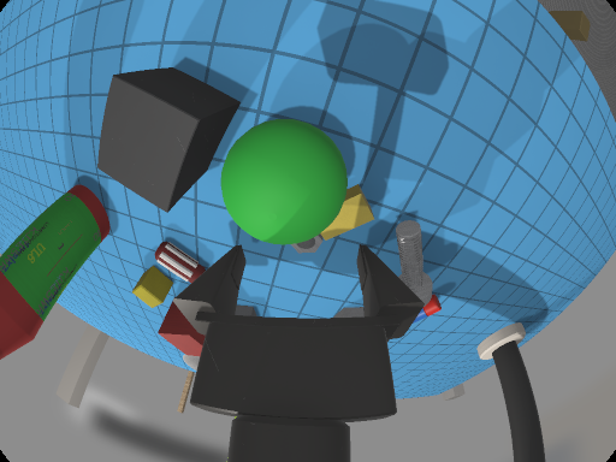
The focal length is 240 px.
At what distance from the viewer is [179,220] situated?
15.8cm

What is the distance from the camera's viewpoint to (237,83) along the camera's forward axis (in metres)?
0.10

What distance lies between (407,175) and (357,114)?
0.151ft

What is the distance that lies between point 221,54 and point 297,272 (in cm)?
15.7

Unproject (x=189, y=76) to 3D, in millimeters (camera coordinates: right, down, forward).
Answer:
(-63, -82, 95)

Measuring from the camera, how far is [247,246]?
16.8 centimetres

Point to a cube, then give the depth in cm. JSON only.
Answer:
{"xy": [161, 132], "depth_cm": 7.2}

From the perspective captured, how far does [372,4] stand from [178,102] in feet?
0.33

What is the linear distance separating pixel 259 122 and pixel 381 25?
8.2 cm

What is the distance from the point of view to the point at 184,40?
0.08 m

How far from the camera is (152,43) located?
8.2 centimetres

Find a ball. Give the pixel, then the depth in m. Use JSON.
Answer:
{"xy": [284, 182], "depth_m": 0.077}

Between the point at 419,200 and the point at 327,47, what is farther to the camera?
the point at 419,200

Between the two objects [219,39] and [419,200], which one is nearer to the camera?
[219,39]

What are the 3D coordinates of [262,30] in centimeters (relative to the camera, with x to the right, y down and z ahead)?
(-2.2, -9.7, 8.4)

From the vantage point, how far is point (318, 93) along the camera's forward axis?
104mm

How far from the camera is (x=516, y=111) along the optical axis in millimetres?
91

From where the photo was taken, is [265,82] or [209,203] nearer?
[265,82]

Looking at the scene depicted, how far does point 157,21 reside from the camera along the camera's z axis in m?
0.07

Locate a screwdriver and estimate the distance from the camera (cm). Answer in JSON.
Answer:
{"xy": [178, 261], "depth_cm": 16.4}

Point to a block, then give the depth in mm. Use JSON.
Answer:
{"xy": [350, 213], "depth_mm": 132}

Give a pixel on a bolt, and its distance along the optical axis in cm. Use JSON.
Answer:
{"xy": [413, 260], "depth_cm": 13.8}
